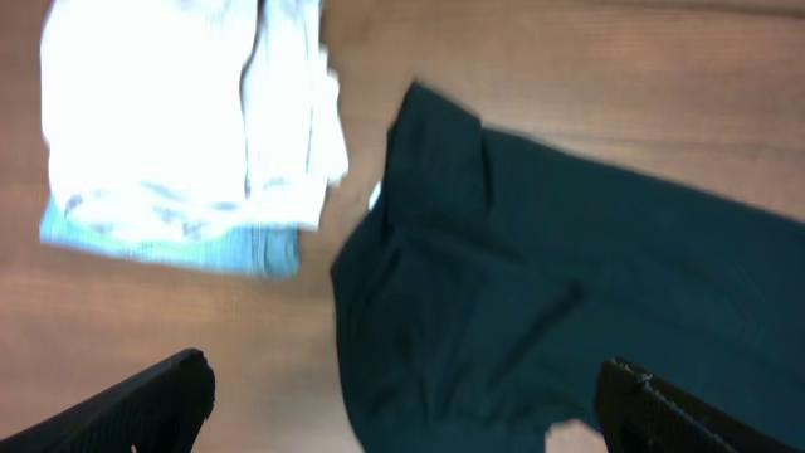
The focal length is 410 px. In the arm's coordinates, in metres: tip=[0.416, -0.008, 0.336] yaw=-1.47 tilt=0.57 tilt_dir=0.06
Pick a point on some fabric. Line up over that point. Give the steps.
Fabric: pixel (185, 161)
Where the gripper would land: (395, 294)
Error right in the picture ≈ -0.203 m
Error up in the picture ≈ 0.127 m
Picture right, in the arm's axes = (cos(yaw), sin(yaw)) = (cos(-1.47), sin(-1.47)) = (0.101, -0.995)
Picture up, in the arm's axes = (-sin(yaw), cos(yaw)) = (0.995, 0.101)
Move = error right · picture right + error up · picture up = -0.203 · (0.101, -0.995) + 0.127 · (0.995, 0.101) = (0.106, 0.215) m
New position = tip + move = (0.416, -0.008) + (0.106, 0.215) = (0.522, 0.207) m
Length of the move = √(0.106² + 0.215²) = 0.240 m
Lined up to begin with (within 0.02 m)? 0.240 ≥ 0.02, so no
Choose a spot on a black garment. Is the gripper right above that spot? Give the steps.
Black garment: pixel (535, 263)
Where the gripper would land: (395, 294)
Error right in the picture ≈ 0.151 m
Error up in the picture ≈ 0.034 m
Picture right, in the arm's axes = (cos(yaw), sin(yaw)) = (cos(-1.47), sin(-1.47)) = (0.101, -0.995)
Picture up, in the arm's axes = (-sin(yaw), cos(yaw)) = (0.995, 0.101)
Move = error right · picture right + error up · picture up = 0.151 · (0.101, -0.995) + 0.034 · (0.995, 0.101) = (0.049, -0.147) m
New position = tip + move = (0.416, -0.008) + (0.049, -0.147) = (0.465, -0.155) m
Length of the move = √(0.049² + (-0.147)²) = 0.155 m
Lined up (within 0.02 m)? 0.155 ≥ 0.02, so no
